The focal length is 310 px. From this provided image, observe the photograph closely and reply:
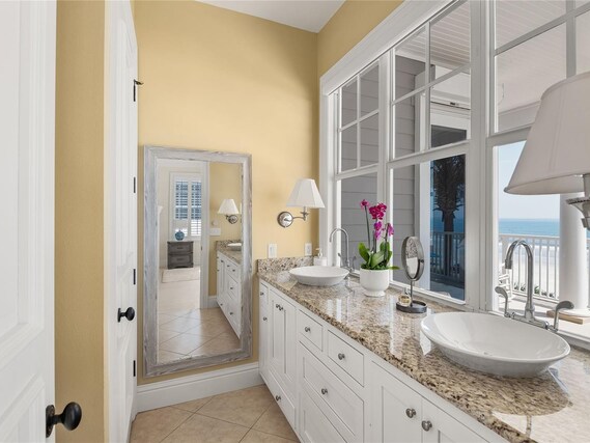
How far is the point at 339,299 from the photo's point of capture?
1748 mm

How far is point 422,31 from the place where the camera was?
1907 mm

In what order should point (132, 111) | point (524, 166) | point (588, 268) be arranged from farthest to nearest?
point (132, 111) → point (588, 268) → point (524, 166)

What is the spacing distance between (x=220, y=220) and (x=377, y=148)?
1339 mm

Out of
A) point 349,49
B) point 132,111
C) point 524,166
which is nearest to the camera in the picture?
point 524,166

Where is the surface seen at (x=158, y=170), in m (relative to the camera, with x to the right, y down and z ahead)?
(-0.99, -0.37, 2.31)

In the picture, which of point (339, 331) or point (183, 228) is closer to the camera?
point (339, 331)

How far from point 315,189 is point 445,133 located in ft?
3.30

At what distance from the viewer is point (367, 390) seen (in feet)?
3.93

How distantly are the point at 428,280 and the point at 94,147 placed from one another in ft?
6.68

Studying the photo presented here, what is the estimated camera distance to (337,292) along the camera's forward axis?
6.30 feet

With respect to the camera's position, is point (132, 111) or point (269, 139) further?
point (269, 139)

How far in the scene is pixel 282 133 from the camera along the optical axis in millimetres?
2716

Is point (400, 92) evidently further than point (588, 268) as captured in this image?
Yes

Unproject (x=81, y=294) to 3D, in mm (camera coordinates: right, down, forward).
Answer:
(-632, 215, 950)

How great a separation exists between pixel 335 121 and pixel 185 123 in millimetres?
1252

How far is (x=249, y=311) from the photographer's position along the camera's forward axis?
8.50 ft

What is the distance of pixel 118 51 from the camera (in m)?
1.31

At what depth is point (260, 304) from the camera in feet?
8.38

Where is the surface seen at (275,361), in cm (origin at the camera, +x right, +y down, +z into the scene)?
(-14, 98, 222)

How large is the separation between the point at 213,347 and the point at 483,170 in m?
2.22

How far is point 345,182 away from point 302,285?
3.54 feet

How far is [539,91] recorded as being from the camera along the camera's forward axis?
1.34m
